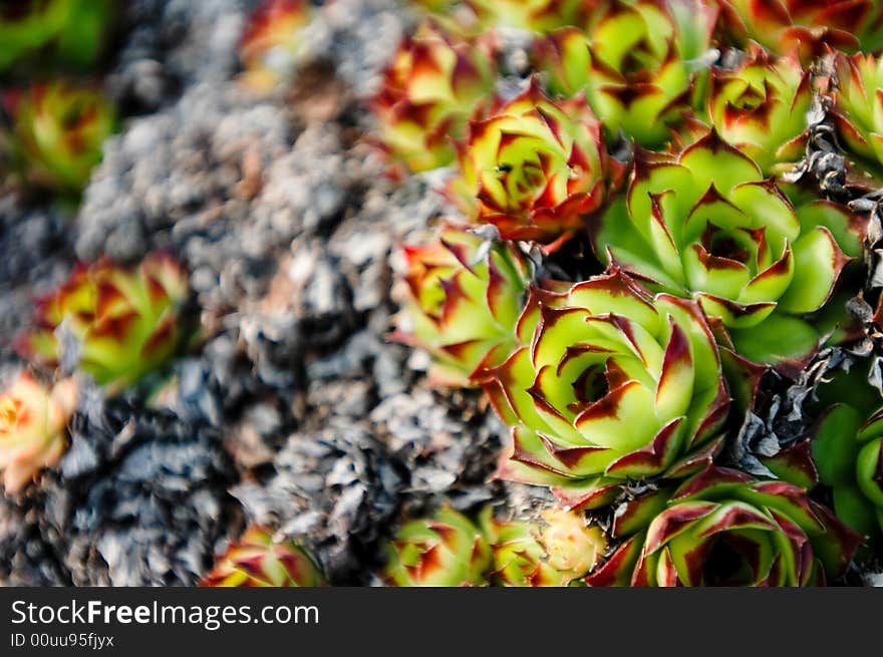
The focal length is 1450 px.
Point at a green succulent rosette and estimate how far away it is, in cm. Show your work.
Position in the image: (725, 537)
Opposite edges: (613, 537), (858, 535)
Size in the image = √((858 - 613)² + (537 - 535)²) = 245 px
Real size ≈ 5.0 cm
Distance = focal length · real size / size in the image = 1450 · 5.0 / 245 = 29.6 cm
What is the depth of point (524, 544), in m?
0.332
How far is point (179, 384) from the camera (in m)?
0.366
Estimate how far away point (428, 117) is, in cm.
37.3
